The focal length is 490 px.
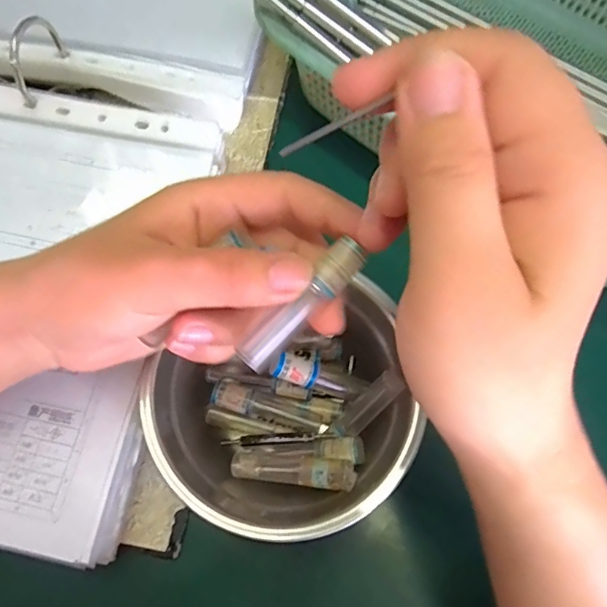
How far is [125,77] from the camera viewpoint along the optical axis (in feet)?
1.014

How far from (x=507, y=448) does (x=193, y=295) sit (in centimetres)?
10.3

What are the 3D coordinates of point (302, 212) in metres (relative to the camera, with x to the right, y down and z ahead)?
(0.000, -0.033, 0.180)

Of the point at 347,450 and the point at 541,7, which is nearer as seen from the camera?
the point at 347,450

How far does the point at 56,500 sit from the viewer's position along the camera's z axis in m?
0.225

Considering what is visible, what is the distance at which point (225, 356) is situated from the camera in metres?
0.201

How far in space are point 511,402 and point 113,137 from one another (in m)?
0.264

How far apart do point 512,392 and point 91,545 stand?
19.8 centimetres

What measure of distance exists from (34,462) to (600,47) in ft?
1.436

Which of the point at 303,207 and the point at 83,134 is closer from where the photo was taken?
the point at 303,207

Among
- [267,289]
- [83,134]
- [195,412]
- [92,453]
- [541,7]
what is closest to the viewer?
[267,289]

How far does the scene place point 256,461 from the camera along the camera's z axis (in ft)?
0.797

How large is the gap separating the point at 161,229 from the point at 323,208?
0.190ft

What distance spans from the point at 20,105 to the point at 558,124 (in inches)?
11.74

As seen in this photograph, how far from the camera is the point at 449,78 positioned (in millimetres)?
112

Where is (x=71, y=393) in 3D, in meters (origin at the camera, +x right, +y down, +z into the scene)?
(-0.115, 0.045, 0.243)

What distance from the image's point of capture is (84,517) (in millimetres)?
222

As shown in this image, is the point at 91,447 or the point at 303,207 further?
the point at 91,447

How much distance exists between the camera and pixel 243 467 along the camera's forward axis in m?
0.242

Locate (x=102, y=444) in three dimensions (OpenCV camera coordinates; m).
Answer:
(-0.095, 0.067, 0.232)

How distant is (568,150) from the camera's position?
0.109 m

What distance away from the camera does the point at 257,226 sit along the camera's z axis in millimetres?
190

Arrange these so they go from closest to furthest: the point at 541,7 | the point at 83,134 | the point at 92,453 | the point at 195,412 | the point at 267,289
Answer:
the point at 267,289 < the point at 92,453 < the point at 195,412 < the point at 83,134 < the point at 541,7
